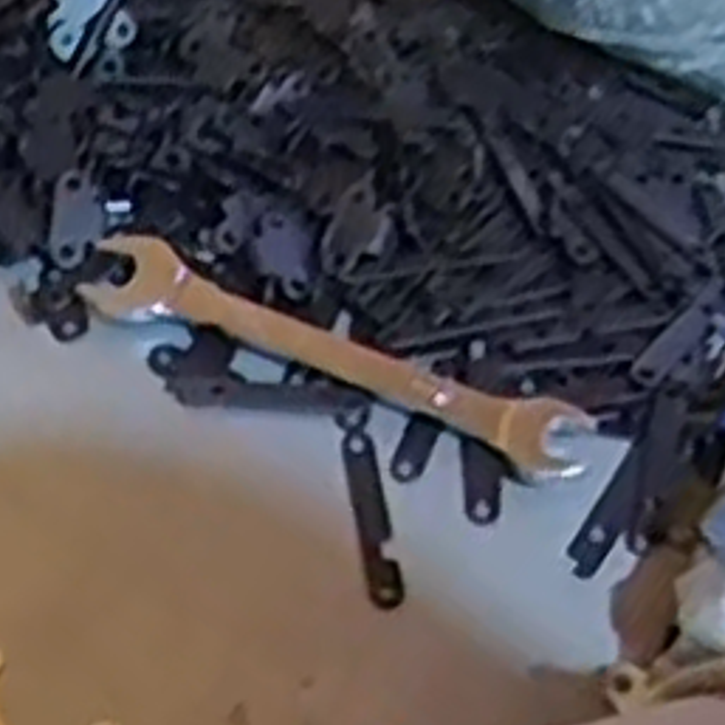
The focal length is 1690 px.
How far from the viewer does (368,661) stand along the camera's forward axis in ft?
1.343

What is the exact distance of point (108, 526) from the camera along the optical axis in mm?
424

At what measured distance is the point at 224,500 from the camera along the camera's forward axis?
43.0 centimetres

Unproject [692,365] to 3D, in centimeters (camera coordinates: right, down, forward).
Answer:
(9.0, 0.1, 46.7)

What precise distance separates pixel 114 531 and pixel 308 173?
0.418ft

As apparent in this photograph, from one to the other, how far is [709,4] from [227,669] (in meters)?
0.272

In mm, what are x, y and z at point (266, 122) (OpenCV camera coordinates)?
(-29, -73, 509)

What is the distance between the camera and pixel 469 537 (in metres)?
0.431

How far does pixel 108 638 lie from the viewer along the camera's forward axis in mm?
405

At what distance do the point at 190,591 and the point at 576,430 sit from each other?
0.361ft

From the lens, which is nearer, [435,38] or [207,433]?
[207,433]

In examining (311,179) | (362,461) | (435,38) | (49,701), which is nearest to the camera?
(49,701)

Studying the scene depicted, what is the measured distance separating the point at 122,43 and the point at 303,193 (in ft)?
0.266

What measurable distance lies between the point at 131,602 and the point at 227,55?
0.615 feet

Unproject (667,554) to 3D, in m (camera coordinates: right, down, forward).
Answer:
(0.076, 0.047, 0.426)

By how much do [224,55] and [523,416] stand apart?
156mm

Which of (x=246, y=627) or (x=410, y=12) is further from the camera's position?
(x=410, y=12)

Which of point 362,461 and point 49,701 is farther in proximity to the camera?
point 362,461

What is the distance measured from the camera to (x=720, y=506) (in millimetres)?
415

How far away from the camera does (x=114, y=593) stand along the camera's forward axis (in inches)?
16.25

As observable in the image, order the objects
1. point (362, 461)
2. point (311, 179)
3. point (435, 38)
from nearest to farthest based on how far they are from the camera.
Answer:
point (362, 461), point (311, 179), point (435, 38)

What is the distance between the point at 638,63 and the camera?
0.538 m

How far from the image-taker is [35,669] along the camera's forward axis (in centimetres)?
39.9
